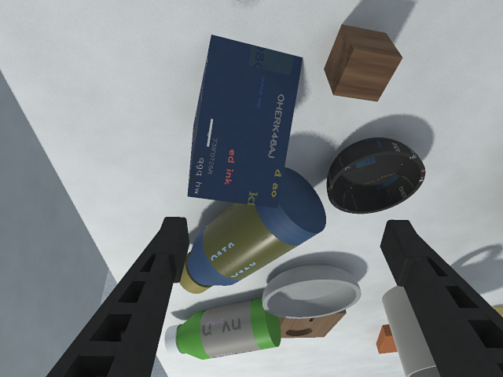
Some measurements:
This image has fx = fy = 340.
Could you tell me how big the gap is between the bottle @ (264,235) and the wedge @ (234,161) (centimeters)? 1.2
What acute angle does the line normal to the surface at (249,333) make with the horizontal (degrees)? 36
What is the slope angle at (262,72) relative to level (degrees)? 44
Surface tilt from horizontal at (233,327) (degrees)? 74
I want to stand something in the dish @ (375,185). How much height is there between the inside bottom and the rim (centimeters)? 1.5
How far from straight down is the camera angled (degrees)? 50
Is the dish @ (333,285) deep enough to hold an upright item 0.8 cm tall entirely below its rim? Yes
